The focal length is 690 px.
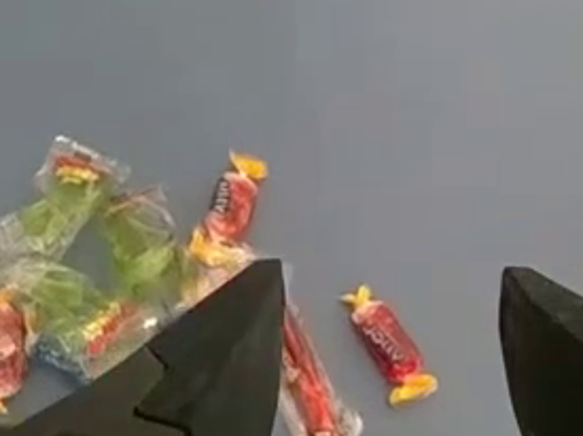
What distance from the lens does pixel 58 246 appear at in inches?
11.73

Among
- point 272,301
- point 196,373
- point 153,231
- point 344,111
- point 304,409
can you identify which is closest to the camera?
point 196,373

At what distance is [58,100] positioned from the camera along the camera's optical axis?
0.338 meters

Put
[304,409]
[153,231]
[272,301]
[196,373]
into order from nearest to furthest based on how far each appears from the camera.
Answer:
[196,373], [272,301], [304,409], [153,231]

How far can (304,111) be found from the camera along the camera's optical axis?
1.111 ft

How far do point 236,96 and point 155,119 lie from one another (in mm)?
41

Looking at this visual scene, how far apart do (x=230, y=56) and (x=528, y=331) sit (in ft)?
0.934

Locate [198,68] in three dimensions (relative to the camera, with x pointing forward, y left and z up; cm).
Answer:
(34.7, 4.7, 7.6)

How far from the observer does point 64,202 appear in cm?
30.9

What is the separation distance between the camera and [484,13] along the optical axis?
0.366 meters

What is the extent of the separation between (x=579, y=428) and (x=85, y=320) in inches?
9.08

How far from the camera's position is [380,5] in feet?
1.203

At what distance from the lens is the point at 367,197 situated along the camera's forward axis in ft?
1.048

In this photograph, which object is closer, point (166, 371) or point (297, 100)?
point (166, 371)

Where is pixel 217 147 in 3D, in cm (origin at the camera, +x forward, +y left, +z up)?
(32.9, 3.5, 3.4)

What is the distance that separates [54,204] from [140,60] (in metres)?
0.089

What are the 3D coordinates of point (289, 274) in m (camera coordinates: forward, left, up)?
(0.303, 0.000, -0.024)

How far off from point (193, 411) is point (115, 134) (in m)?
0.284

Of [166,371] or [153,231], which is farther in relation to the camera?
[153,231]

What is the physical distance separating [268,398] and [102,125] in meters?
0.263

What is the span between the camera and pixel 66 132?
1.085 feet

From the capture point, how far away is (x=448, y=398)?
0.283 m

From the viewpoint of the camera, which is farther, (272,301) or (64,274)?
(64,274)
